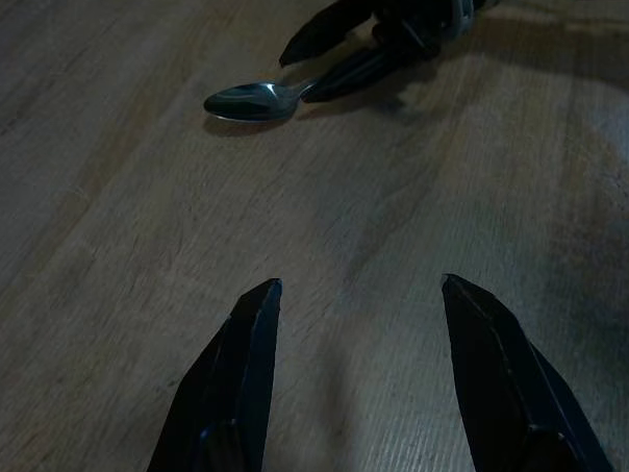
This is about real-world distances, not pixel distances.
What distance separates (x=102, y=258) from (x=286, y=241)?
0.315 ft

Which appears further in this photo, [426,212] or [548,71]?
[548,71]

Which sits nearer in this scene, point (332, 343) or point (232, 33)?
point (332, 343)

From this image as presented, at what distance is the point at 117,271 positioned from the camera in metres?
0.216

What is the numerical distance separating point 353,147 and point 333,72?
5.1 centimetres

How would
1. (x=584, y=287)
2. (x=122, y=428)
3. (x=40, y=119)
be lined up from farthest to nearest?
(x=40, y=119) > (x=584, y=287) > (x=122, y=428)

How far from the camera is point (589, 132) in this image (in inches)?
10.61

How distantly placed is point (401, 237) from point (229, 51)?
189 mm

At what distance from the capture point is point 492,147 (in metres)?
0.262

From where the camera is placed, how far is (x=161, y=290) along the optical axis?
0.212m

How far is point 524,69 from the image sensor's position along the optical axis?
30.0 centimetres

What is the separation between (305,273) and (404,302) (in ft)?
0.171

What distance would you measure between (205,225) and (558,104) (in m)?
0.246

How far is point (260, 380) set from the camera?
0.271 ft

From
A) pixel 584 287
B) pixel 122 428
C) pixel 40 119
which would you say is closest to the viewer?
pixel 122 428

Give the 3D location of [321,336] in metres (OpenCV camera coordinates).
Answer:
(0.003, 0.048, 0.202)

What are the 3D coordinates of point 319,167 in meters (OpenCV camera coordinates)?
(0.003, -0.041, 0.252)

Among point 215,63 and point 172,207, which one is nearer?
point 172,207

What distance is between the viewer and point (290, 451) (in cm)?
17.7

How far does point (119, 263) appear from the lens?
0.717 feet

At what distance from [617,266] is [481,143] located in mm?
103

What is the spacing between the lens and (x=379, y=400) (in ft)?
0.616

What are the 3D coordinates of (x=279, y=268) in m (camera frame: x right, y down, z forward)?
(-0.018, 0.017, 0.219)
